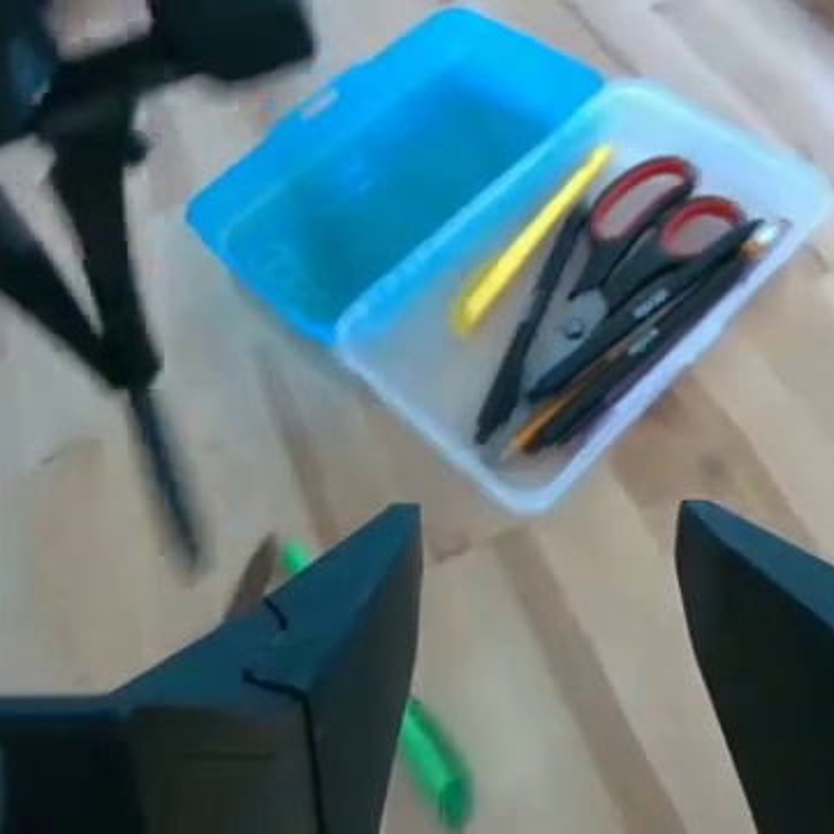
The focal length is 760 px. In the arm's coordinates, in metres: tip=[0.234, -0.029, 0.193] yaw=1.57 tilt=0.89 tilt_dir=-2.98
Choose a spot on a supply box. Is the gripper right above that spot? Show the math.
Supply box: at (522, 255)
Spot straight below the gripper: (629, 728)
Error right in the picture ≈ -0.034 m
Error up in the picture ≈ 0.221 m
Picture right, in the arm's axes = (cos(yaw), sin(yaw)) = (cos(1.57), sin(1.57)) = (0.001, 1.000)
Picture up, in the arm's axes = (-sin(yaw), cos(yaw)) = (-1.000, 0.001)
Move = error right × picture right + error up × picture up = -0.034 × (0.001, 1.000) + 0.221 × (-1.000, 0.001) = (-0.221, -0.034) m
New position = tip + move = (0.234, -0.029) + (-0.221, -0.034) = (0.013, -0.063) m
Length of the move = √((-0.221)² + (-0.034)²) = 0.224 m
Lined up (within 0.02 m)? 0.224 ≥ 0.02, so no
